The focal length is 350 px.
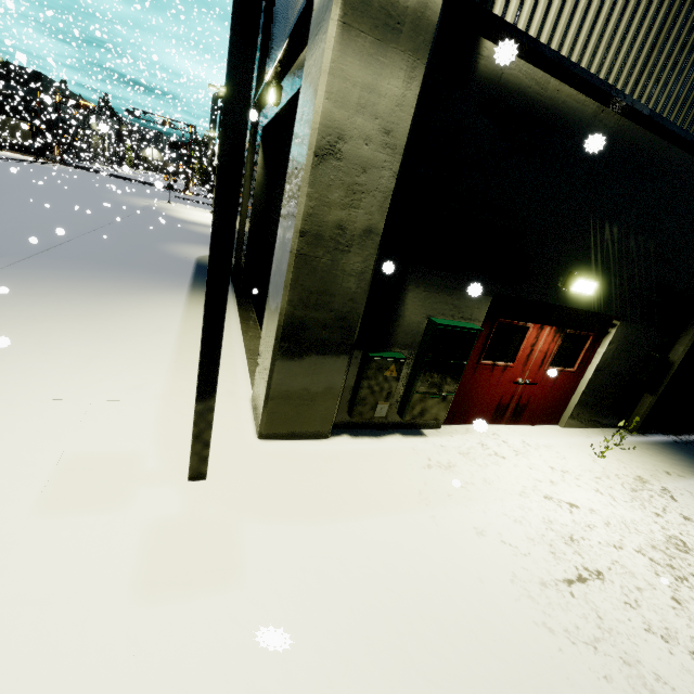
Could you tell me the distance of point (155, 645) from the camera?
2.29 meters

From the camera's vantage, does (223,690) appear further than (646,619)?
No

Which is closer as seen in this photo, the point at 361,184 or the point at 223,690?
the point at 223,690

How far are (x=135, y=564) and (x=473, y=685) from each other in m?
2.69

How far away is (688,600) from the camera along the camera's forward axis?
369 cm

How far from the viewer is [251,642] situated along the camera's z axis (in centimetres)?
243

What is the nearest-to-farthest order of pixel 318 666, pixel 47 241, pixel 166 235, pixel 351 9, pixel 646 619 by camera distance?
pixel 318 666, pixel 351 9, pixel 646 619, pixel 47 241, pixel 166 235

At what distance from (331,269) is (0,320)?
582cm

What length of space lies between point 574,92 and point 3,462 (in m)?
7.24

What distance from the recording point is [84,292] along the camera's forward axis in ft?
25.0

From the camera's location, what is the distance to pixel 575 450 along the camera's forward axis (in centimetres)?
621

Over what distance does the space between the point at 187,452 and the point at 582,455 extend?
20.9 feet

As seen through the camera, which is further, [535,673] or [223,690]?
[535,673]

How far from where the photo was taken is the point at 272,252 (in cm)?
781

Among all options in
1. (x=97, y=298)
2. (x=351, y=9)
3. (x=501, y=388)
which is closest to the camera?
(x=351, y=9)

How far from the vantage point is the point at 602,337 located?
250 inches

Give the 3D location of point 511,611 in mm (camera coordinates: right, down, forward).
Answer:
(1468, 2360, 3102)

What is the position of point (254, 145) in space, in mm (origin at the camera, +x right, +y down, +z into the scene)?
(-2643, -5733, 9891)

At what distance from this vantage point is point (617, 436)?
723 centimetres

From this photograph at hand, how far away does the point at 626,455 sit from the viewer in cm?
648

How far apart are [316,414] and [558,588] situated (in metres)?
3.12

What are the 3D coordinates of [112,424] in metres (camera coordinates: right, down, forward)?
(-2.76, 0.91, 4.07)

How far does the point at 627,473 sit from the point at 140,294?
34.7 ft
